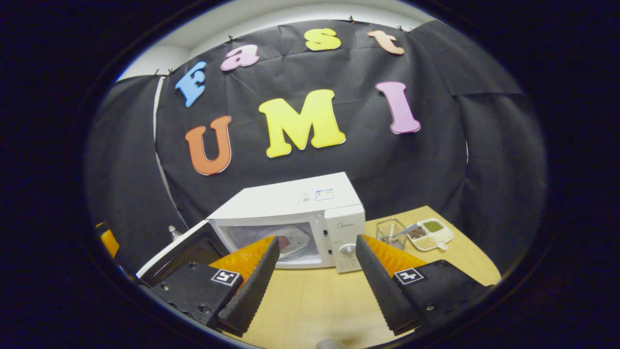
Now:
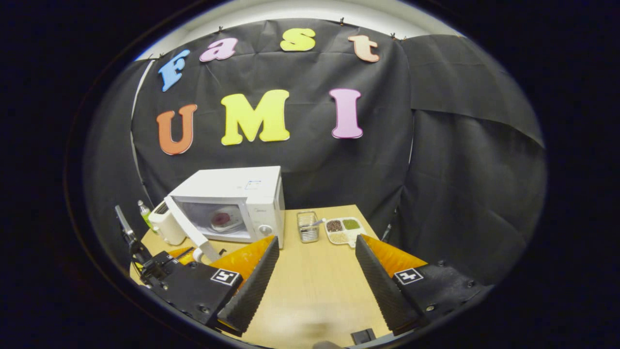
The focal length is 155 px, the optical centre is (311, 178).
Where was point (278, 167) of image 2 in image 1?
[343, 174]
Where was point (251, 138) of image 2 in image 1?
[301, 146]
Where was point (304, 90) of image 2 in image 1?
[349, 88]
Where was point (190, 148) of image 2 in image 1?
[229, 165]
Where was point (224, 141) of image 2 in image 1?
[269, 153]
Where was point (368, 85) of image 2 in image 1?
[408, 76]
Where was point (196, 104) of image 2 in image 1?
[230, 116]
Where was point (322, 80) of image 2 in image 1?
[363, 75]
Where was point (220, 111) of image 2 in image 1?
[259, 120]
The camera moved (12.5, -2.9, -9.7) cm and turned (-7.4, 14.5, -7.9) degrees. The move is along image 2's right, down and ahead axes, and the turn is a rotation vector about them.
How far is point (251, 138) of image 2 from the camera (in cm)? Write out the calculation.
In image 1: (301, 146)
Lens distortion: too large to triangulate
Estimated depth ≈ 67.3 cm
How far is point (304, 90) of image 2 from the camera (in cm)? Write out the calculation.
In image 1: (349, 88)
Lens distortion: too large to triangulate
Estimated depth ≈ 61.1 cm
